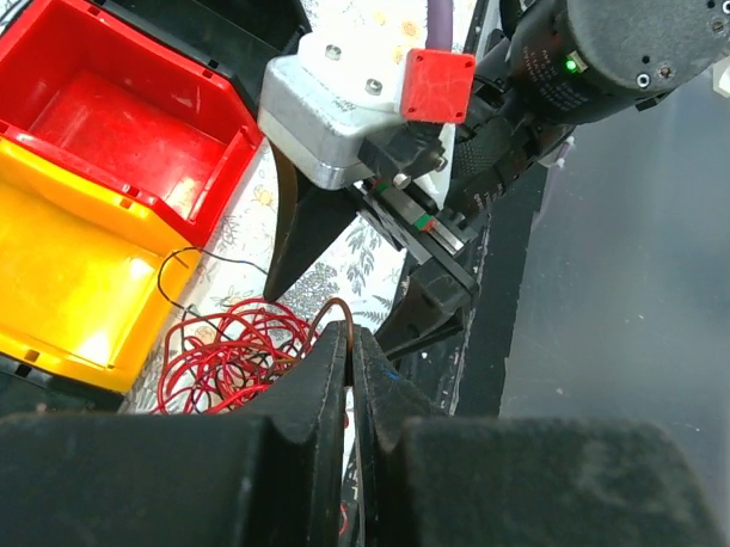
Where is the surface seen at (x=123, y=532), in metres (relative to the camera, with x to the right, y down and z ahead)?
(-0.015, 0.016, 0.028)

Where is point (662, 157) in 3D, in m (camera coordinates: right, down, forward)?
(0.420, -0.164, 0.666)

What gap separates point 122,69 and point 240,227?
0.160 metres

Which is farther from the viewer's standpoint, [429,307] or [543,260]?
[543,260]

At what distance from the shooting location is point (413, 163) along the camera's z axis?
14.8 centimetres

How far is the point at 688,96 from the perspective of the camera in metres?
0.719

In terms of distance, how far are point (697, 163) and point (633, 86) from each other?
0.684m

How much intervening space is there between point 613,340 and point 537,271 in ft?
0.430

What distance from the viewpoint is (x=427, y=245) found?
188 mm

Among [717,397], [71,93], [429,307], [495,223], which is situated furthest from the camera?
[717,397]

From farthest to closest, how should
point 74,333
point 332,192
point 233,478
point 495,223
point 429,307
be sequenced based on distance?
point 495,223 > point 74,333 > point 332,192 > point 429,307 > point 233,478

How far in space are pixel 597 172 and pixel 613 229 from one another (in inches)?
3.04

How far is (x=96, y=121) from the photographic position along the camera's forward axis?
393 mm

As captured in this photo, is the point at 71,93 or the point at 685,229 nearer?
the point at 71,93

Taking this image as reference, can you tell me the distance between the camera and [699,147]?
0.703 meters

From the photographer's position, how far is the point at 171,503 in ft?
0.098

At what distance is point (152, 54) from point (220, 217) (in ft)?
0.433

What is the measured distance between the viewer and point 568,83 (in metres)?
0.166

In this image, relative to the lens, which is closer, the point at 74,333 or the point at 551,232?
the point at 74,333

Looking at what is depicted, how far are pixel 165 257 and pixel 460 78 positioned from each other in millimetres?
316

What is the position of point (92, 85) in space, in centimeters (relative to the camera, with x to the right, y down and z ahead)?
(-23.6, -16.3, 39.8)

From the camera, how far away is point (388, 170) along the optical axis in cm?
14.2

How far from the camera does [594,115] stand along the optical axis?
17.9 centimetres
